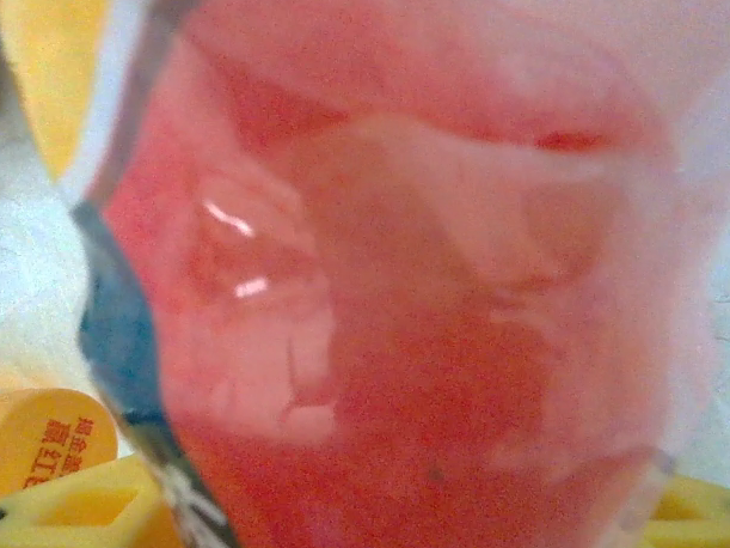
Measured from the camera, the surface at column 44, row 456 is 92 mm away.
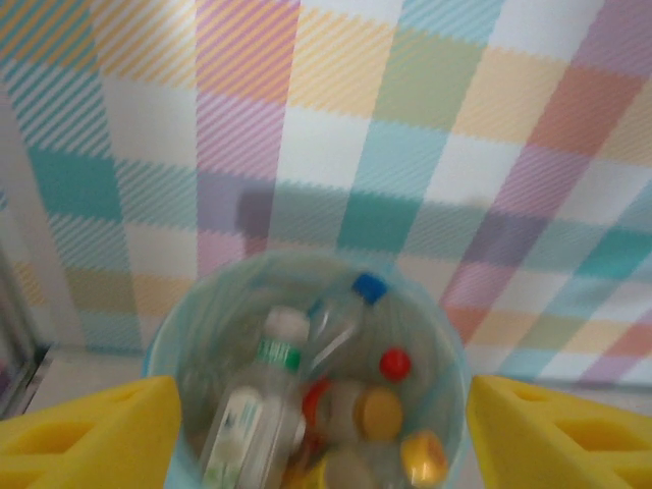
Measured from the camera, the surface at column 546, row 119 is 418 mm away.
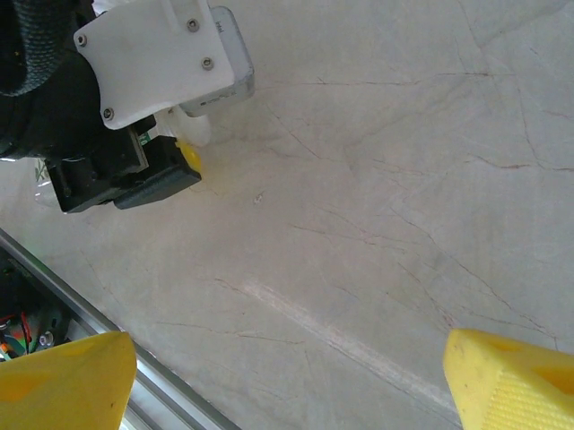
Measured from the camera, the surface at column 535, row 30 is 183 mm away.
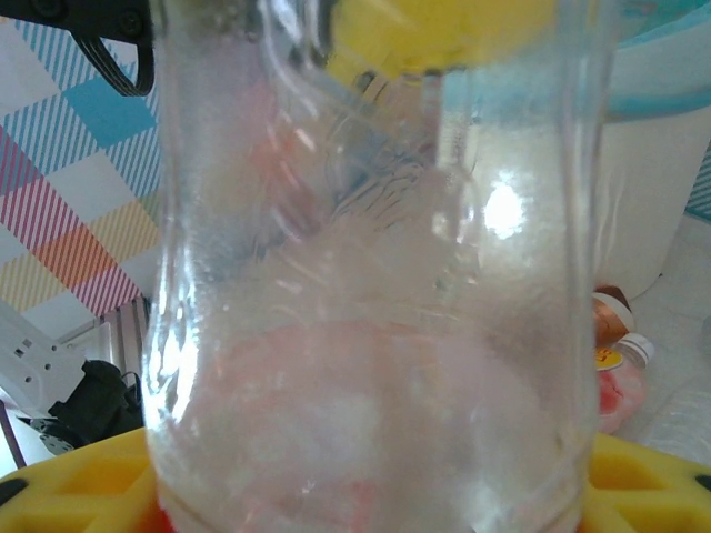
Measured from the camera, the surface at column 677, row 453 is 374 mm away.
